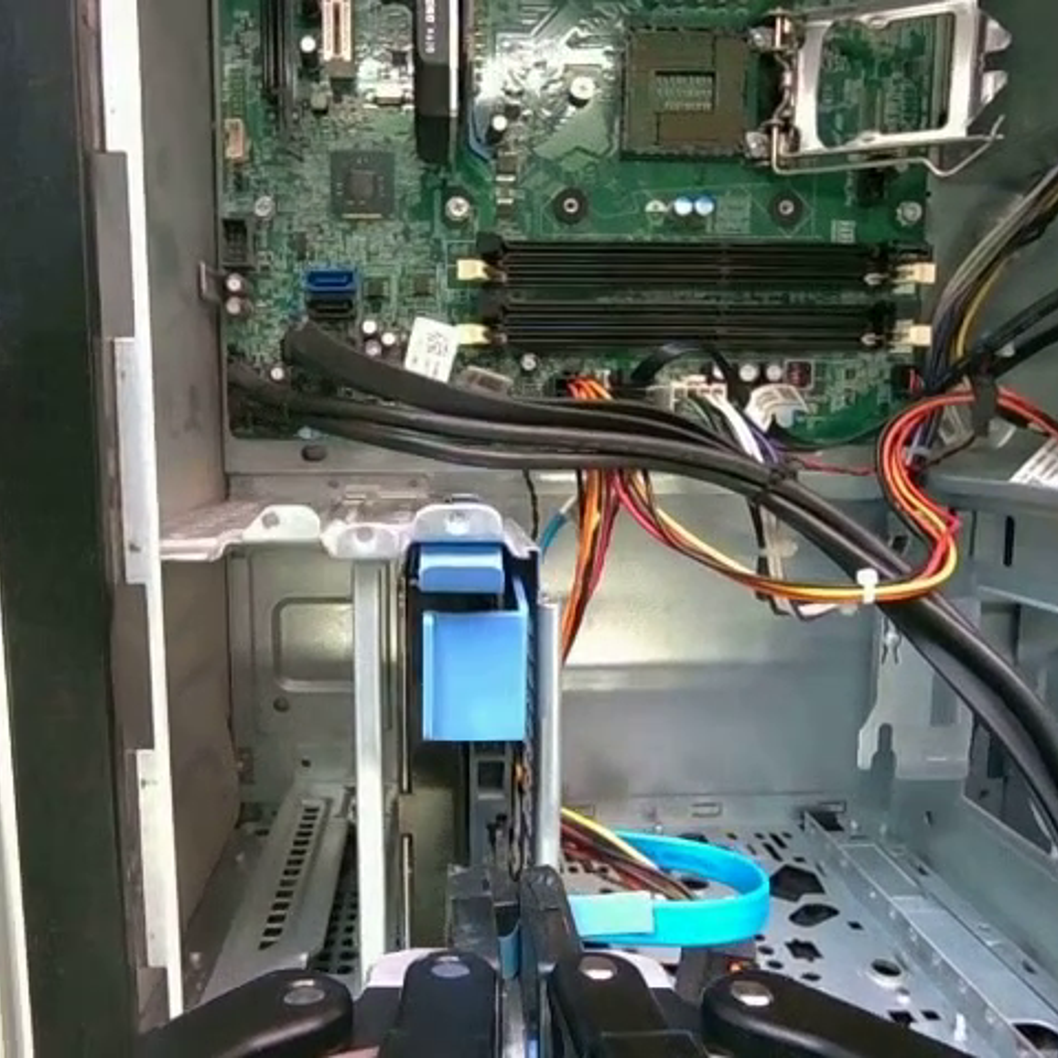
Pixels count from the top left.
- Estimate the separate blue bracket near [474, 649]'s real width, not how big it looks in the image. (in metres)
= 0.021
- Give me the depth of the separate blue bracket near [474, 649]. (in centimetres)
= 17.5
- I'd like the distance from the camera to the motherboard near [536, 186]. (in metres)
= 0.299
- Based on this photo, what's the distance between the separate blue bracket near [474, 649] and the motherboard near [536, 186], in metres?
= 0.191
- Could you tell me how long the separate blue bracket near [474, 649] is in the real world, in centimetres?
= 4.0
